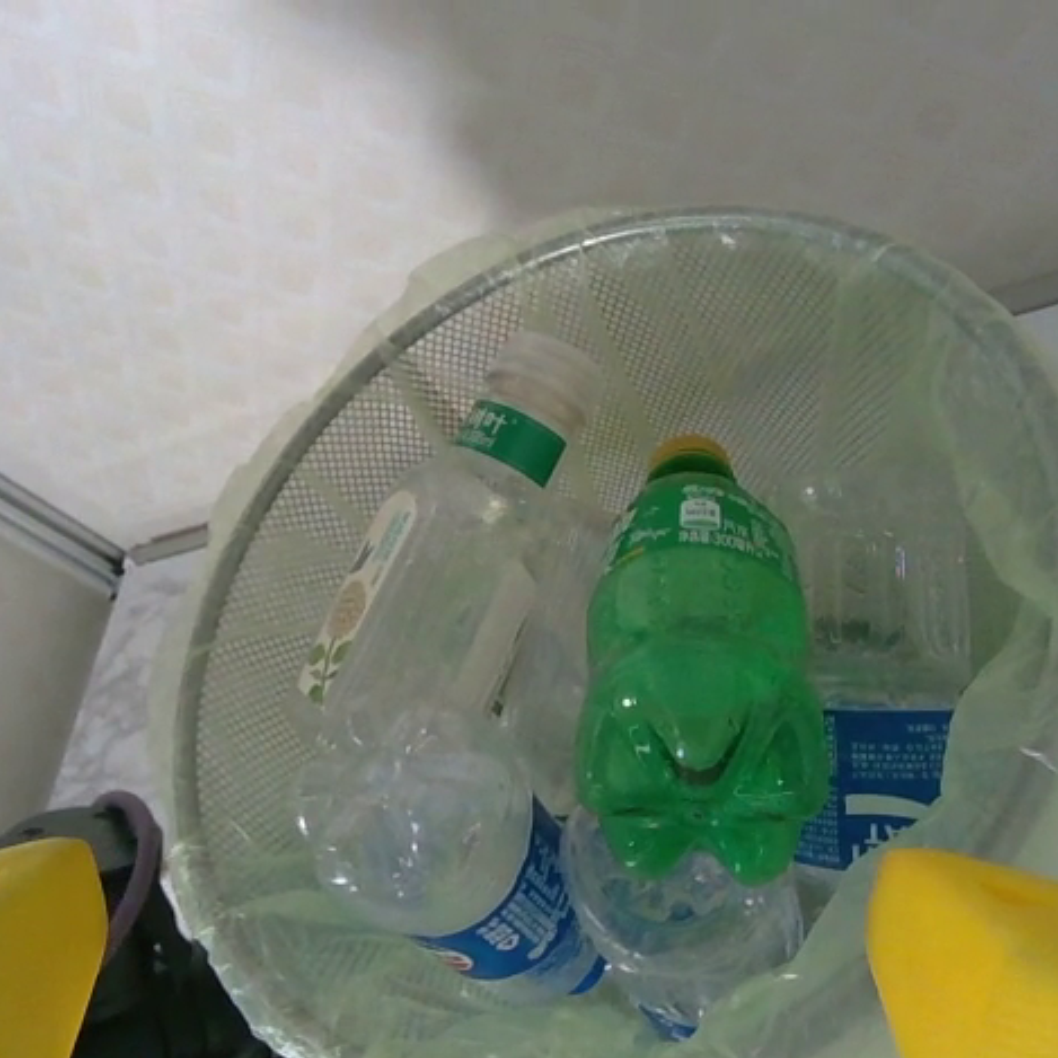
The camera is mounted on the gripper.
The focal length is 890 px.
| the green bottle at (x=702, y=738) aperture needed | 52 mm. |
| viewer distance to the yellow cap at (x=684, y=445) | 314 mm. |
